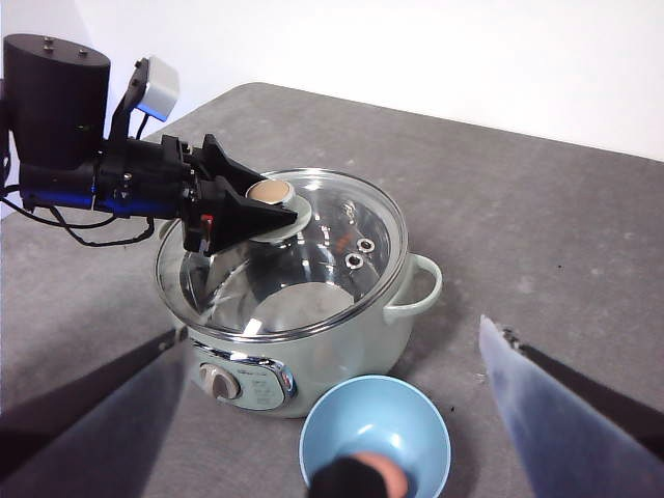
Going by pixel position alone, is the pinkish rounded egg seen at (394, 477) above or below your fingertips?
Below.

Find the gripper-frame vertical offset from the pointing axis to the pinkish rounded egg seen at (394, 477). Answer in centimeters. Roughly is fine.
Down: 24 cm.

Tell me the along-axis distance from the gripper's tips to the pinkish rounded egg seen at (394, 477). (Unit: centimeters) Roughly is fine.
17 cm.

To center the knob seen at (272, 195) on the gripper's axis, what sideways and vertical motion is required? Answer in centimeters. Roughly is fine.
Left: 6 cm, down: 3 cm.

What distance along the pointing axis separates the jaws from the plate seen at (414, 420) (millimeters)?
211 mm.

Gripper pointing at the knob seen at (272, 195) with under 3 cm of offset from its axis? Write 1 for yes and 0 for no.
0

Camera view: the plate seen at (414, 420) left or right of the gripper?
Right.

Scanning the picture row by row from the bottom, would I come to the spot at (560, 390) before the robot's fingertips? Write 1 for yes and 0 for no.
1.

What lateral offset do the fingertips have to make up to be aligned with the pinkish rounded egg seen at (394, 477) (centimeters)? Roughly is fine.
Right: 4 cm.

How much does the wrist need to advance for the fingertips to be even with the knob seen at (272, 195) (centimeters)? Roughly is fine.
28 cm.

